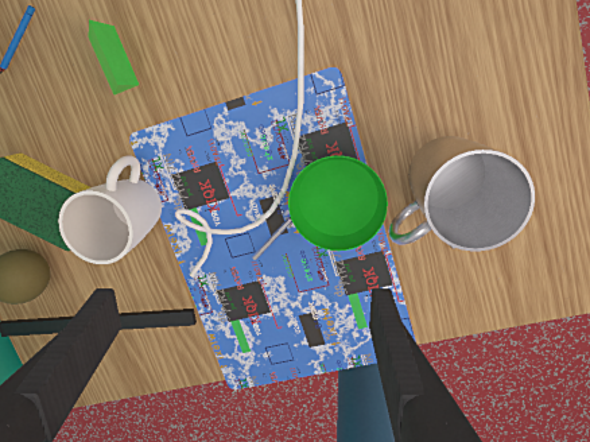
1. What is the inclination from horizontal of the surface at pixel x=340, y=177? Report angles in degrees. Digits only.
0
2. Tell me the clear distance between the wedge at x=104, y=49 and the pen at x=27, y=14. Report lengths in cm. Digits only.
6
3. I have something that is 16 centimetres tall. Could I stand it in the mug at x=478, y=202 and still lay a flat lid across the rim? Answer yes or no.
No
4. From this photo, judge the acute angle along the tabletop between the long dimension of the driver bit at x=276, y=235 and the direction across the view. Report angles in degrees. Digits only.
49
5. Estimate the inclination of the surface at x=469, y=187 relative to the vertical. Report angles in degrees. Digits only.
89
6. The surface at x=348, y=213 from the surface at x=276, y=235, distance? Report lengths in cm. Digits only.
9
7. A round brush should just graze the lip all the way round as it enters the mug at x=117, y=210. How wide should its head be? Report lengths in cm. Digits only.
7
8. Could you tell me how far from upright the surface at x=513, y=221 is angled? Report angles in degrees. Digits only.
1
